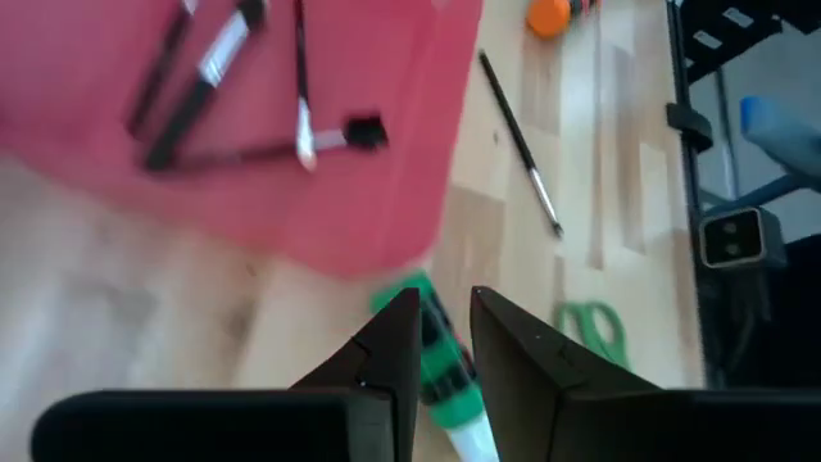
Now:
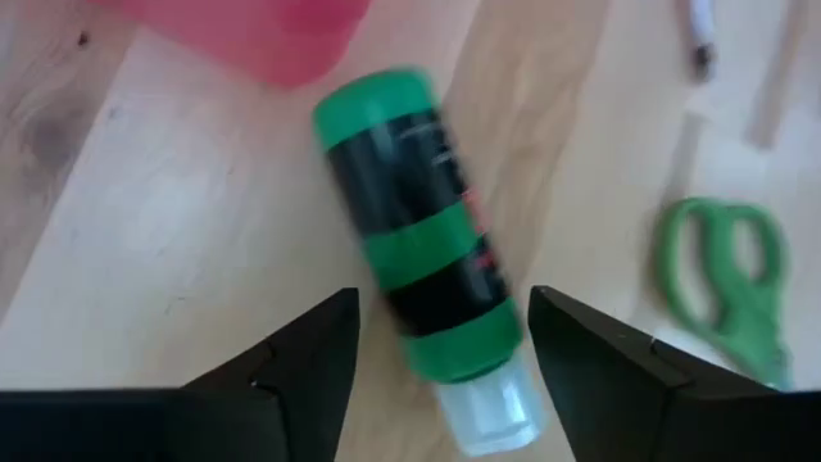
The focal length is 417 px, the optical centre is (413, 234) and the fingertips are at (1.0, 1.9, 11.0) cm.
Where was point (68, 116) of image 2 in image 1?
[246, 308]
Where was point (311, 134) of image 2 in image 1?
[368, 303]
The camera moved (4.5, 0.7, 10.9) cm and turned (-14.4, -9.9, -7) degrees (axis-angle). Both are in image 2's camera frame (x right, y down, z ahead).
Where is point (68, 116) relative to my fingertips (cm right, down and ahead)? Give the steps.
In image 1: (246, 308)
Lens distortion: small
Corrected for the turn = (246, 308) rotated by (14.4, 9.9, 7) degrees = (325, 186)
Disparity in x = 325 - 68 = 257 px
Pixels from centre = 325 - 413 = -88 px
Depth = (focal length · move right - pixels from centre · move ahead) / disparity = (417 · 4.5 - (-88) · 10.9) / 257 = (1876.5 - (-959.2)) / 257 = 2835.7 / 257 = 11.0 cm
Right of the camera = (x - centre x) · depth / focal length = (68 - 413) · 11.0 / 417 = -9.1 cm
Down from the camera = (y - centre y) · depth / focal length = (116 - 234) · 11.0 / 417 = -3.1 cm
From the fingertips = (right, down, depth) - fingertips = (-9.1, -3.1, 11.0) - (1.0, 1.9, 11.0) = (-10.1, -5.0, 0.0) cm
If I closed now, would that point be between the fingertips? no
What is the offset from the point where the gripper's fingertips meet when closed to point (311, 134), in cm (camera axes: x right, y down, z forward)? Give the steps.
In image 1: (368, 303)
Lens distortion: small
Corrected for the turn = (368, 303) rotated by (14.4, 9.9, 7) degrees = (439, 196)
Disparity in x = 439 - 311 = 128 px
Pixels from centre = 439 - 413 = 26 px
Depth = (focal length · move right - pixels from centre · move ahead) / disparity = (417 · 4.5 - 26 · 10.9) / 128 = (1876.5 - 283.4) / 128 = 1593.1 / 128 = 12.4 cm
Right of the camera = (x - centre x) · depth / focal length = (311 - 413) · 12.4 / 417 = -3.0 cm
Down from the camera = (y - centre y) · depth / focal length = (134 - 234) · 12.4 / 417 = -3.0 cm
From the fingertips = (right, down, depth) - fingertips = (-3.0, -3.0, 12.4) - (1.0, 1.9, 11.0) = (-4.0, -4.9, 1.4) cm
If I closed now, would that point be between the fingertips? no
